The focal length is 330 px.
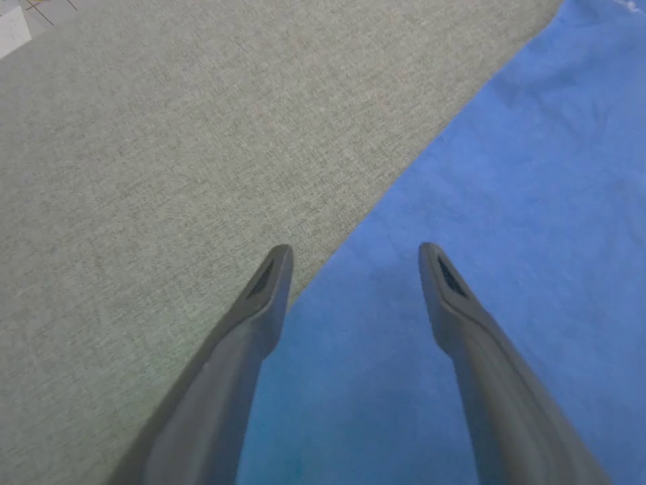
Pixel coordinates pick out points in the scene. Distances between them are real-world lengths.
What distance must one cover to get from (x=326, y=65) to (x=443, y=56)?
53mm

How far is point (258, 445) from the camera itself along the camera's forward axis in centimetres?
10.7

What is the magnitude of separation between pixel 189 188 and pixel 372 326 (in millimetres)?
91

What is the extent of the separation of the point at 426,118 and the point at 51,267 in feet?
0.54

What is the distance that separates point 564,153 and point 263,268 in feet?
0.40

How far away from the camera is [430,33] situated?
145 millimetres

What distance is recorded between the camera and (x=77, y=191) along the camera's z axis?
0.14 m

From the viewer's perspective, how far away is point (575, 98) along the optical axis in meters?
0.12

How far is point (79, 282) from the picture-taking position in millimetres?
131

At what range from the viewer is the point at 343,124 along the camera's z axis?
0.14 metres

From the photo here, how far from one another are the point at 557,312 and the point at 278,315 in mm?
91

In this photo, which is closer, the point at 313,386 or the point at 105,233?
the point at 313,386

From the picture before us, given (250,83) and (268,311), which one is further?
(250,83)

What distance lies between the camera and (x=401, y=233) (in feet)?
0.39

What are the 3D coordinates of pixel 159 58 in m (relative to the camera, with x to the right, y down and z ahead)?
(-0.080, -0.091, 0.161)

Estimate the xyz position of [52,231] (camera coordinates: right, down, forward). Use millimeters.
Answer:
(-112, -5, 139)

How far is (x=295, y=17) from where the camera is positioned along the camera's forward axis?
0.16 meters

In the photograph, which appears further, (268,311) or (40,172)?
(40,172)

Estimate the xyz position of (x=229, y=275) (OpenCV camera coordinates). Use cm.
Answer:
(-3.4, 1.2, 12.4)

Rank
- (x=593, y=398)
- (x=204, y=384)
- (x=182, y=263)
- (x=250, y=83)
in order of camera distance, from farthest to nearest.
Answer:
1. (x=250, y=83)
2. (x=182, y=263)
3. (x=593, y=398)
4. (x=204, y=384)

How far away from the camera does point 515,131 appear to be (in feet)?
0.41

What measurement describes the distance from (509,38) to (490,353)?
14.6 centimetres

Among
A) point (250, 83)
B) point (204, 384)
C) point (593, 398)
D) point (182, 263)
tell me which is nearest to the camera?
point (204, 384)
